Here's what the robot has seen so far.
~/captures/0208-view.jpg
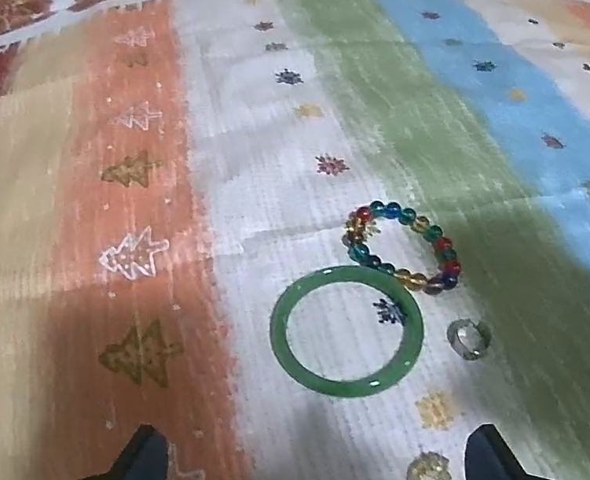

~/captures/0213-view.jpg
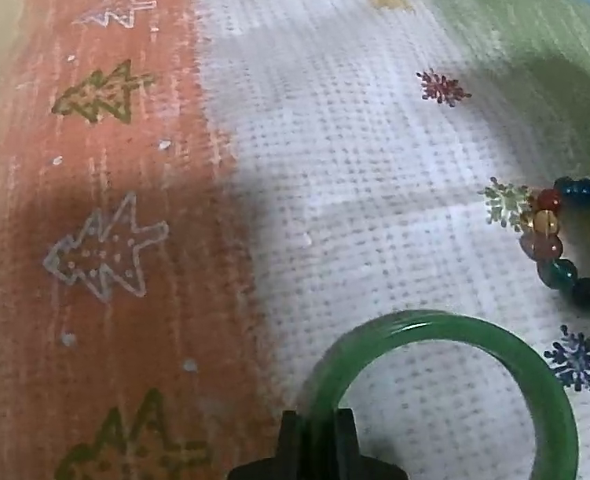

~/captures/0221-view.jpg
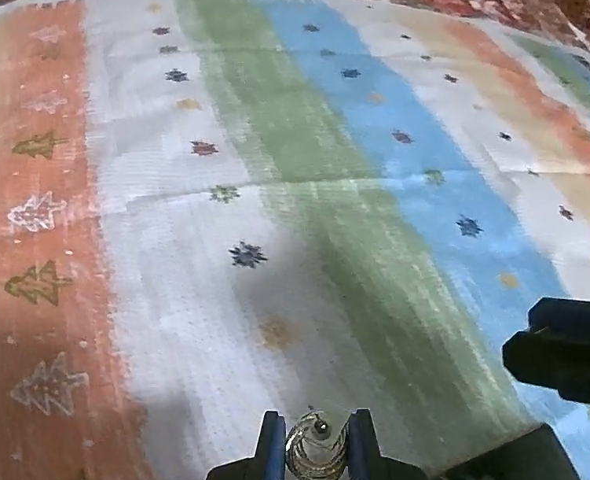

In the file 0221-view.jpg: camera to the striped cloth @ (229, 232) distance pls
32.0 cm.

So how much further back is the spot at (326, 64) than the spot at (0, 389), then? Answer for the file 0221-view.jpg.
31.3 cm.

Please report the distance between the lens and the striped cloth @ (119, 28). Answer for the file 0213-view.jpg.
20.2 cm.

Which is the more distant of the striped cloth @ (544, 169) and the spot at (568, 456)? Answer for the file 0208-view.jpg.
The striped cloth @ (544, 169).

